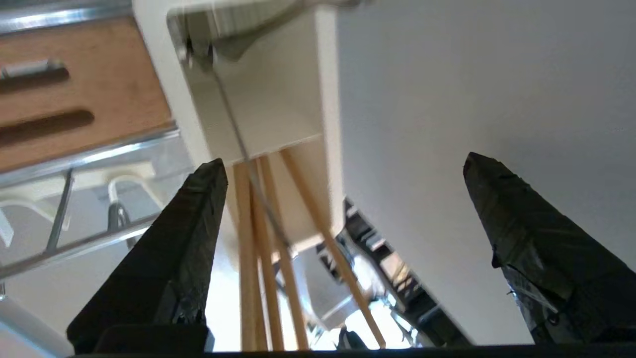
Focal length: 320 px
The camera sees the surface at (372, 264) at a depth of 0.899 m.
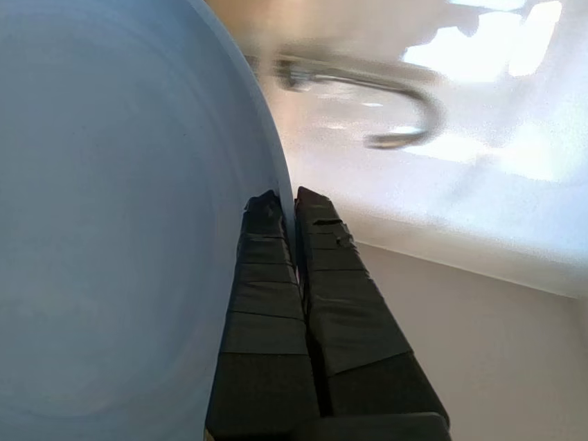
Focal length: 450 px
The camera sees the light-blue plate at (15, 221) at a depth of 0.138 m.
